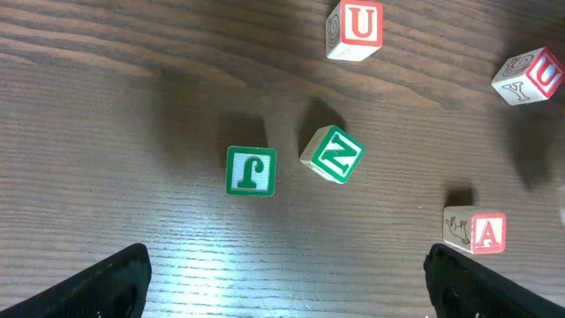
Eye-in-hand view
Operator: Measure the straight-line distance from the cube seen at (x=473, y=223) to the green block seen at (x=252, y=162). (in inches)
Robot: 6.7 in.
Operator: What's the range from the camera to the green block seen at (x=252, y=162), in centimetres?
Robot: 17.8 cm.
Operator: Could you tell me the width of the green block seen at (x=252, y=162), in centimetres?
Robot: 2.9 cm.
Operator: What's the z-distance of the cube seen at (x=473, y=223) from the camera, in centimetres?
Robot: 21.0 cm.
